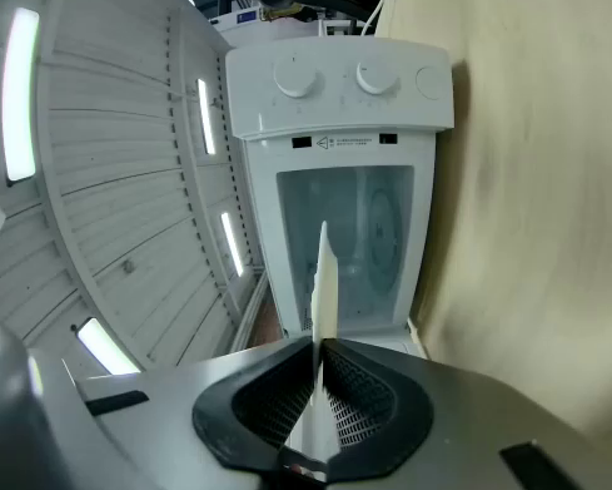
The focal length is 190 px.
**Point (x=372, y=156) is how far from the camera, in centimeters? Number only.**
21.9

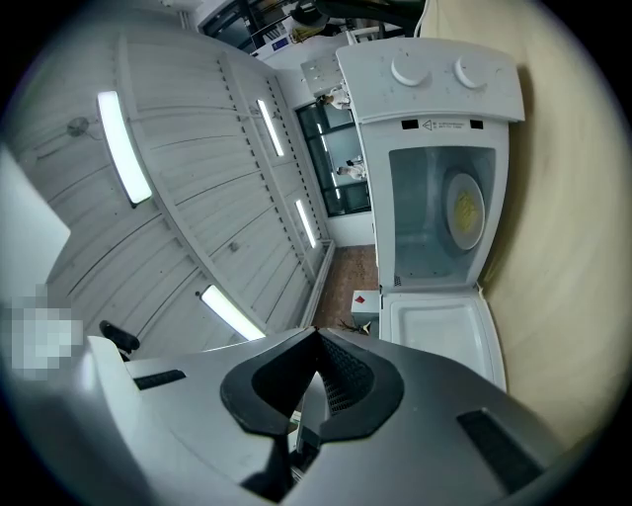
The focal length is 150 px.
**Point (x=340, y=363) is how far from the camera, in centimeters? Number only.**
7.5

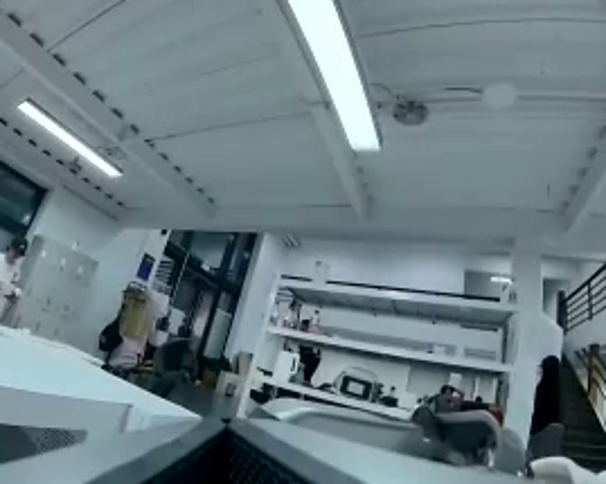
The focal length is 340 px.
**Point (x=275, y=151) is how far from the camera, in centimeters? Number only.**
330.8

